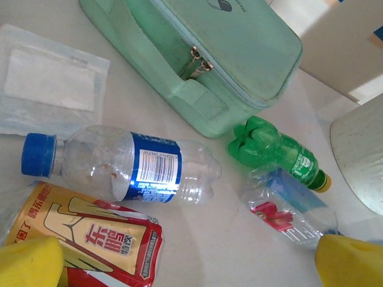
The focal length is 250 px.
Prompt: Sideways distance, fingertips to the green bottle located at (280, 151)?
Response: Right 113 millimetres

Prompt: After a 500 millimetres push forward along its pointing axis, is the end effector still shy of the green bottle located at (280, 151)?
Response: No

